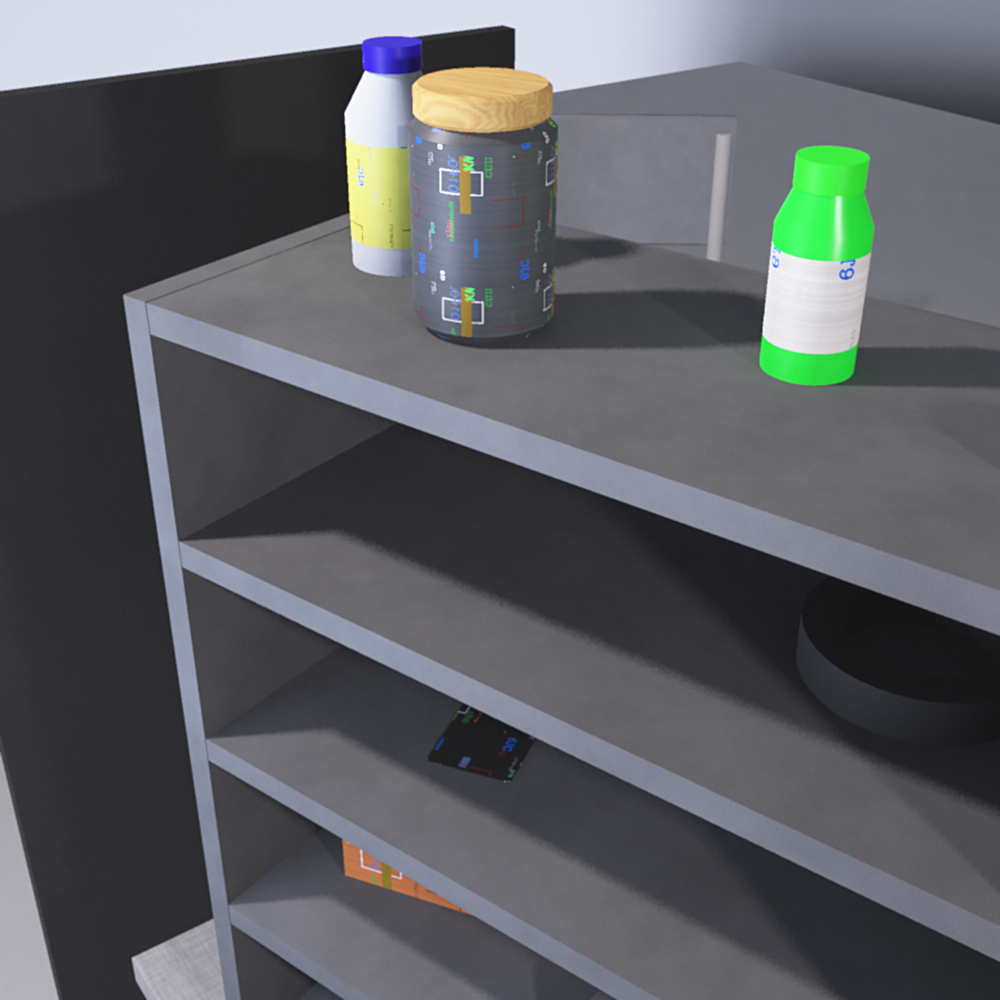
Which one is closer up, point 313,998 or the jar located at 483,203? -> The jar located at 483,203.
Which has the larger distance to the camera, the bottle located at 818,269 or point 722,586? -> Point 722,586.
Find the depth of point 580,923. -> 69.0cm.
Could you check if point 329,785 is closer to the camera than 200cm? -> Yes.
